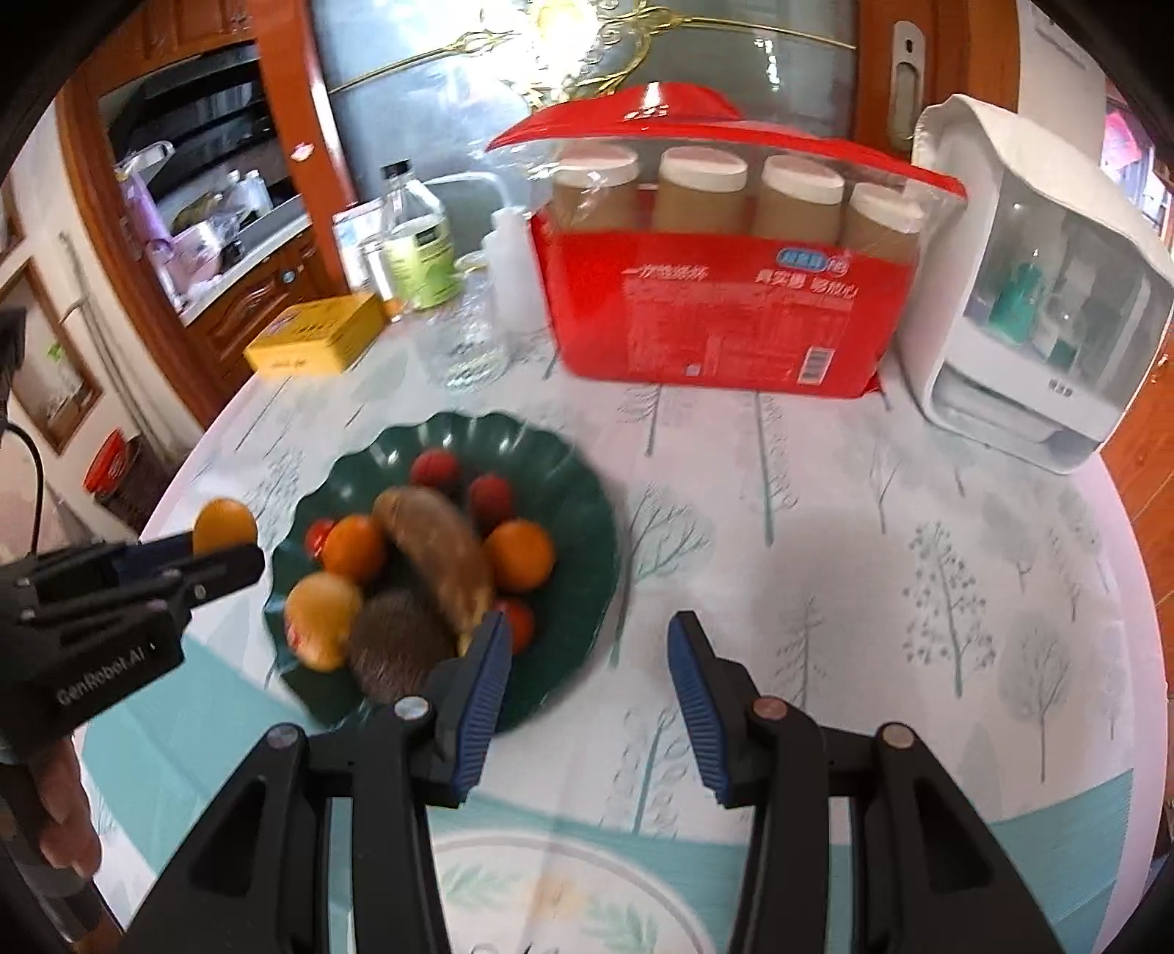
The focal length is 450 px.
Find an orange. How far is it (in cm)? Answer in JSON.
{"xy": [519, 551], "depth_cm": 24.2}
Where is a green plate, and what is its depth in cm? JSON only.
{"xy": [560, 494], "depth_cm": 28.6}
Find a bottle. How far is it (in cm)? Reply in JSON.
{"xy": [417, 236], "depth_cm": 37.8}
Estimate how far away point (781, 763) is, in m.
0.06
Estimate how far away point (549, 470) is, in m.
0.30
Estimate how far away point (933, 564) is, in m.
0.24
